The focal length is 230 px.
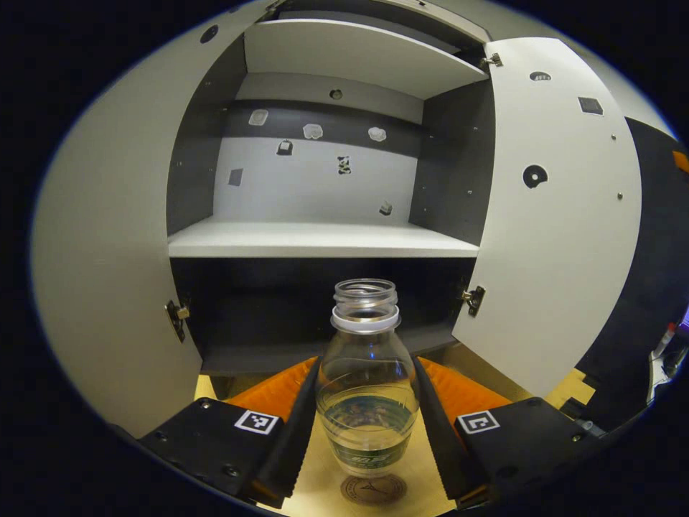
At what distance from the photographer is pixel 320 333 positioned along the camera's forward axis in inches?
14.40

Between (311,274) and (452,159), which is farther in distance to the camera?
(311,274)

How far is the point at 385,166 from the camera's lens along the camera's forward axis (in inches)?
20.34

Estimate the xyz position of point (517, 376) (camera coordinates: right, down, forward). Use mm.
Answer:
(252, 201, 224)

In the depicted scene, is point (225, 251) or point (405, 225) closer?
point (225, 251)

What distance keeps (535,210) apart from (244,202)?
547 millimetres

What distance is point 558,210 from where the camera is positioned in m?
0.19

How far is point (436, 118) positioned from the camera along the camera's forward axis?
1.442 feet

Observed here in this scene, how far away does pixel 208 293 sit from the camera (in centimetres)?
36.6

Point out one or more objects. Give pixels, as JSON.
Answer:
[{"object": "bottle", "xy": [367, 388]}, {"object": "table", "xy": [319, 467]}, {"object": "cabinet", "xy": [333, 237]}, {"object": "coaster", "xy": [373, 490]}]

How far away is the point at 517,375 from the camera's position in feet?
0.74

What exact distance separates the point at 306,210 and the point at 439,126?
0.40 meters

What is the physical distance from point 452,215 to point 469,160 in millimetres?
133

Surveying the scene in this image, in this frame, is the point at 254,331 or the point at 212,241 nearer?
the point at 212,241

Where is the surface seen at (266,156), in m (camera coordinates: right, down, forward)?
(-0.178, -0.254, 0.445)

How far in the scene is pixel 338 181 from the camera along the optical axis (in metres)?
0.51

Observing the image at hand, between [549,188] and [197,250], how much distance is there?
0.44 meters

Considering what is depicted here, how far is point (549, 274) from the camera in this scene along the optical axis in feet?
0.68
